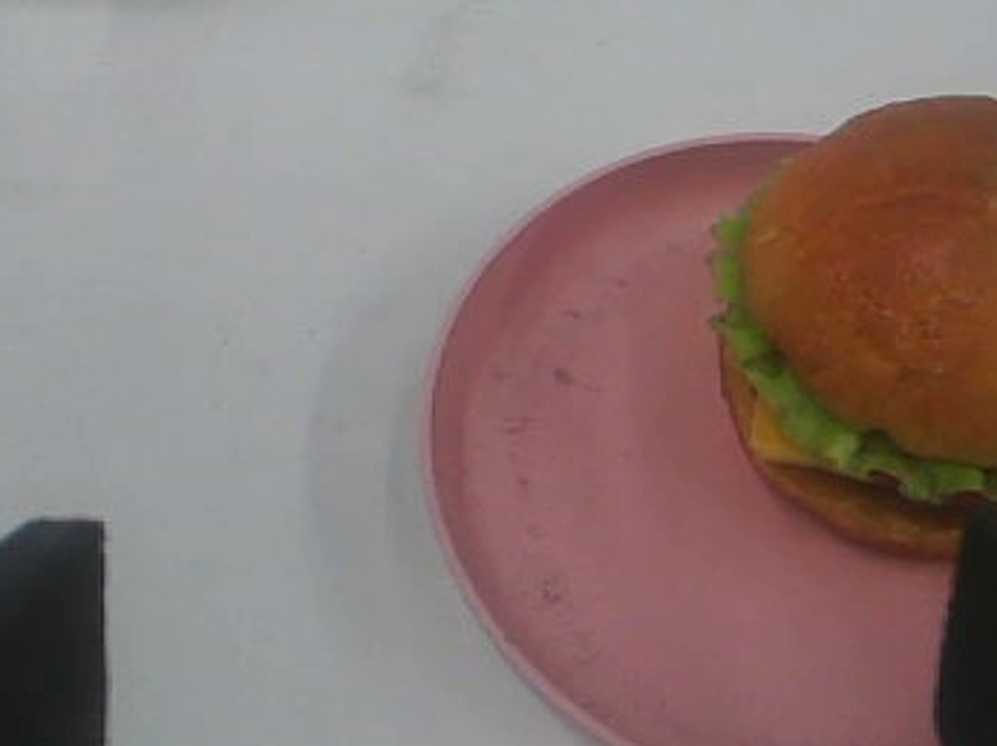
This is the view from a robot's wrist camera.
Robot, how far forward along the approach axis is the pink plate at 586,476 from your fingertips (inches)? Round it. About 10 in, forward only.
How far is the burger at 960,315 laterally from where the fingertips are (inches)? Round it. Estimate: 4 in to the right.
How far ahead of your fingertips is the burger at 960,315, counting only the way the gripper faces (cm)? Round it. The burger at 960,315 is 19 cm ahead.
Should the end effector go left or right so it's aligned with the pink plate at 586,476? Right!
